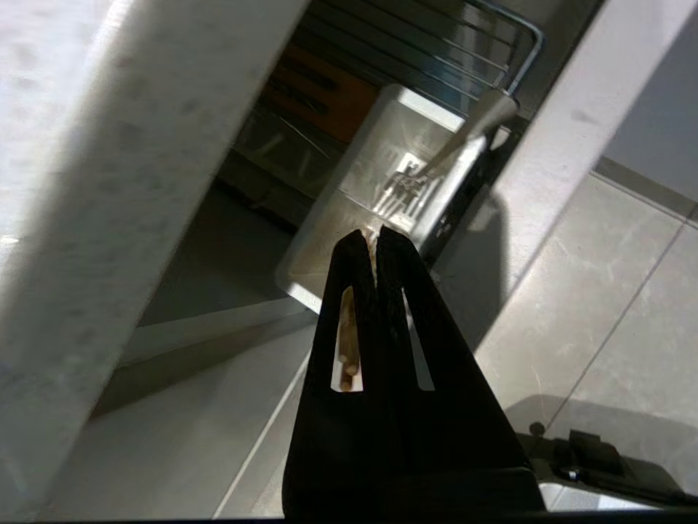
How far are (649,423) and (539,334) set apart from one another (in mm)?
228

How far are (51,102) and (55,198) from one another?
0.02 m

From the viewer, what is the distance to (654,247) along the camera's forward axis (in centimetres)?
79.6

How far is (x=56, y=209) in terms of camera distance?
0.302 feet

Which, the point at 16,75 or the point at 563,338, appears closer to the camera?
the point at 16,75

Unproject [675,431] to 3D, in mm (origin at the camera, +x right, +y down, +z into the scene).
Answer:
(547, 284, 795)

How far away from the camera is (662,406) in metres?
0.80

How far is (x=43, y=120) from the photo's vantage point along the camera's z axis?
88 mm

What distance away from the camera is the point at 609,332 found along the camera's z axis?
2.690ft

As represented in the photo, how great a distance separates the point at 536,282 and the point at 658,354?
0.743ft

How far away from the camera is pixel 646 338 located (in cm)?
80.4

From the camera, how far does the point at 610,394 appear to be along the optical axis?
821 millimetres

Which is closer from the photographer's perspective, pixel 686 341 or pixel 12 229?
pixel 12 229

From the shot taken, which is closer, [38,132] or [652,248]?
[38,132]

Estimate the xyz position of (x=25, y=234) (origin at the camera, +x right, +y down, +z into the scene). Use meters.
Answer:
(-0.063, -0.005, 0.091)

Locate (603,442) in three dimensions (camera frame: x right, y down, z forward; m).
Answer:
(0.424, 0.302, 0.789)

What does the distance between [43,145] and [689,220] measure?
0.93m

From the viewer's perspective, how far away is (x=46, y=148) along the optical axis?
0.291 feet

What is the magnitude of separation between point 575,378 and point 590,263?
0.673 ft

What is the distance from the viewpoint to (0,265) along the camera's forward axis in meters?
0.09

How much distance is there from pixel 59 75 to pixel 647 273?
90.5 cm
